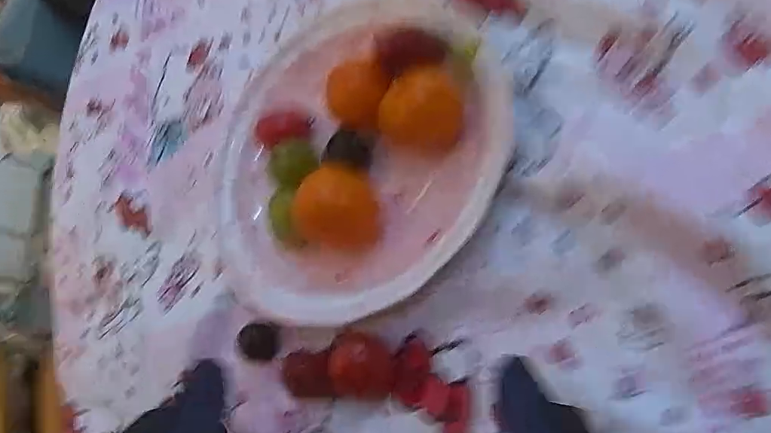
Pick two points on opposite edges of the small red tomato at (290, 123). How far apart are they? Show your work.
Physical size ≈ 3.8 cm
Edge pixels: (254, 134), (312, 118)
Size in pixels = √((312 - 254)² + (134 - 118)²) = 60 px
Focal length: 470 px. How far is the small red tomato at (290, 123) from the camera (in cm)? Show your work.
Depth = focal length × physical size / size in pixels = 470 × 3.8 / 60 = 29.8 cm
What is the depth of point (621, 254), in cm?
16.2
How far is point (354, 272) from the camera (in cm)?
24.1
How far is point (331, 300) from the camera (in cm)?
22.8
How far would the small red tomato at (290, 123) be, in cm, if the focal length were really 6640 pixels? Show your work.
Depth = focal length × physical size / size in pixels = 6640 × 3.8 / 60 = 420.5 cm
